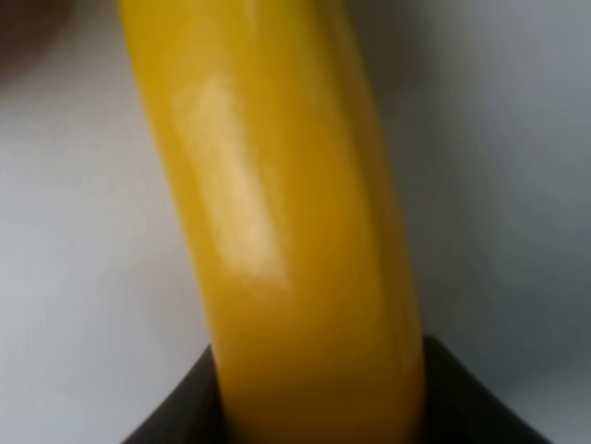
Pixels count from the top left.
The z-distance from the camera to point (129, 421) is 12 centimeters.
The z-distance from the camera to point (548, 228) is 11 centimeters.
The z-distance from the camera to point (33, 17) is 10 centimeters.
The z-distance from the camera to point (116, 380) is 12 centimeters.
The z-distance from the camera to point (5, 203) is 11 centimeters.
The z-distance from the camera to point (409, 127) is 10 centimeters.
